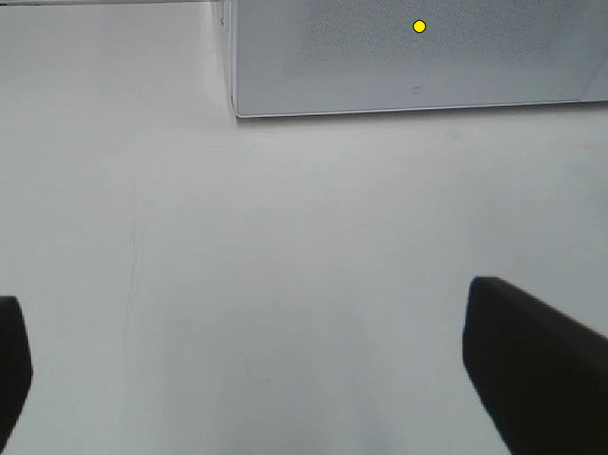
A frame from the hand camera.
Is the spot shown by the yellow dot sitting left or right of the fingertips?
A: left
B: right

B

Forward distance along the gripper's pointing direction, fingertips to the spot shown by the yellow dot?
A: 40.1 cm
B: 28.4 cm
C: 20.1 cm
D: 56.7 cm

A

